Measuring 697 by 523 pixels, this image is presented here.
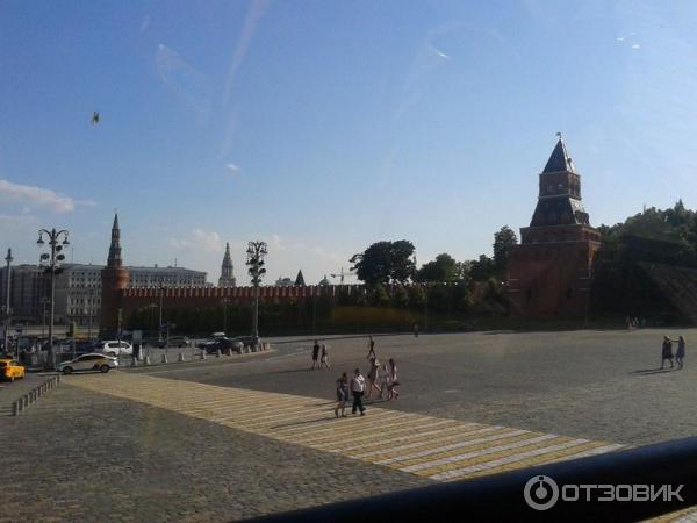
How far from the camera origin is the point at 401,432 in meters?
12.7

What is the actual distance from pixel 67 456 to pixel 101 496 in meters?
3.20

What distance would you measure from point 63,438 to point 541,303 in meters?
48.6

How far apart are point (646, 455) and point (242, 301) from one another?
70270 mm

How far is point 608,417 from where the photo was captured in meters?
13.6

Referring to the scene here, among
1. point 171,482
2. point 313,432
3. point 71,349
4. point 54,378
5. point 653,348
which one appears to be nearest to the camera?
point 171,482

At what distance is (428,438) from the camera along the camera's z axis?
11836 mm

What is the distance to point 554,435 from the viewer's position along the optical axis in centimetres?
1162

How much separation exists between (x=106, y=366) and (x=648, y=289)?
33.5 metres

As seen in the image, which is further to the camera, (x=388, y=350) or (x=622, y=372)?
(x=388, y=350)

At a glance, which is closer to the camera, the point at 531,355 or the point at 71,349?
the point at 531,355

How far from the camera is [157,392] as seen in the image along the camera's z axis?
71.5 feet

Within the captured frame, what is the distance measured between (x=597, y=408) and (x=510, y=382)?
6076mm

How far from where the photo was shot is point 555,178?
6456 centimetres

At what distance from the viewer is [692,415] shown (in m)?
13.7

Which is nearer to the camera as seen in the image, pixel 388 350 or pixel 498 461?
pixel 498 461

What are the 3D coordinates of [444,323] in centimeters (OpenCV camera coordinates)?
(812, 526, 6047)

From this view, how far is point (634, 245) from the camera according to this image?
155 ft

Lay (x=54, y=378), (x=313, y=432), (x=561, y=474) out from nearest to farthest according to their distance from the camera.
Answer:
(x=561, y=474), (x=313, y=432), (x=54, y=378)

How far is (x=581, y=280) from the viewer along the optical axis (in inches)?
2188

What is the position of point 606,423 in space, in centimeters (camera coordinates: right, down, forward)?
(464, 291, 1283)

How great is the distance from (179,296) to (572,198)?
1599 inches

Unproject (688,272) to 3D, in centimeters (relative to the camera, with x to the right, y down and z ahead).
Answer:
(1984, 64, 4169)
